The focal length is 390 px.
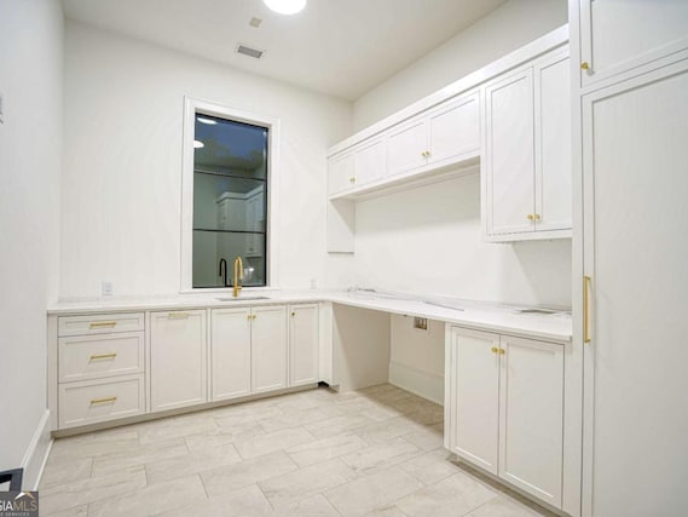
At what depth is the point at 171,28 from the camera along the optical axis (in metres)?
3.20

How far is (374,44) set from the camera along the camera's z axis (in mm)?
3392

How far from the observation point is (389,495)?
1.99 m

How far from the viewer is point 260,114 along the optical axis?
3.95m

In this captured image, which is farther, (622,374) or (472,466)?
(472,466)

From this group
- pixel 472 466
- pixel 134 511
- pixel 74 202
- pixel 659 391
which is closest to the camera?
pixel 659 391

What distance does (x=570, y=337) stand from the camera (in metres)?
1.71

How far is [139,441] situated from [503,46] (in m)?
3.79

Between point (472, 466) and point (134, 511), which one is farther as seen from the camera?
point (472, 466)

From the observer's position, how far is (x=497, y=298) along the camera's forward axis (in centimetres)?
285

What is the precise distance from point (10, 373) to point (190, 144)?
2475mm

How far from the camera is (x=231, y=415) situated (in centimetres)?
304

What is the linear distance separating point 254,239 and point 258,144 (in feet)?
3.27

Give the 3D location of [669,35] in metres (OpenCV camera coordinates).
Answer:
(1.23, -0.84, 1.44)

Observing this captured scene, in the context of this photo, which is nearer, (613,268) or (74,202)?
(613,268)

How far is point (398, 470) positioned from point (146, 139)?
128 inches

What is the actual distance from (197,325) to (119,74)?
2221 millimetres

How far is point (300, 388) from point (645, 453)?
264 cm

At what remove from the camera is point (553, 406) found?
5.84 ft

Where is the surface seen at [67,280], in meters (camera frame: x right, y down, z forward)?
(-2.17, 0.17, 3.05)

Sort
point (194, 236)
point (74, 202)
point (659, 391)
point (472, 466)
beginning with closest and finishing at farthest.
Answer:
point (659, 391), point (472, 466), point (74, 202), point (194, 236)

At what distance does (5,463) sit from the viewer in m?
1.57

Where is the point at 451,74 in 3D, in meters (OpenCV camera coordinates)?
(0.92, -1.58, 3.30)
